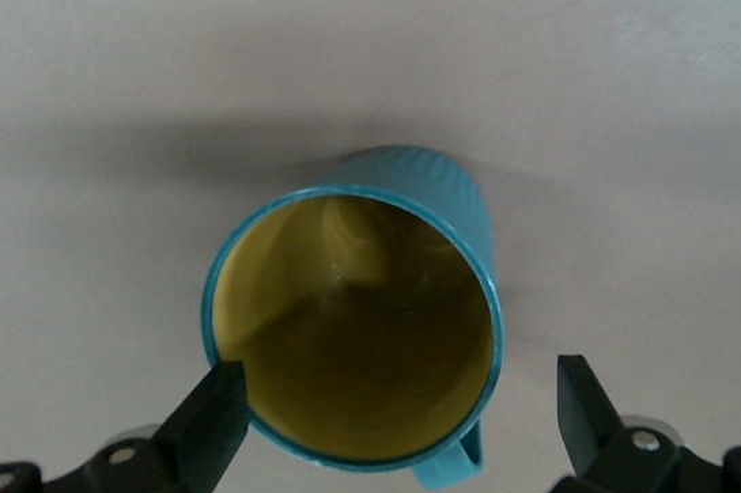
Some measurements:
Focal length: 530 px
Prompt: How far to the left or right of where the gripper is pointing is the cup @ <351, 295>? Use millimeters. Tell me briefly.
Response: 25 millimeters left or so.

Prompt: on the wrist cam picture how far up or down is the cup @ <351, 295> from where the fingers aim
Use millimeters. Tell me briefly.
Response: Go 2 millimeters up.

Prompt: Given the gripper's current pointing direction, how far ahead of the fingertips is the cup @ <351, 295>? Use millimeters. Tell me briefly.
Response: About 59 millimeters, forward only.

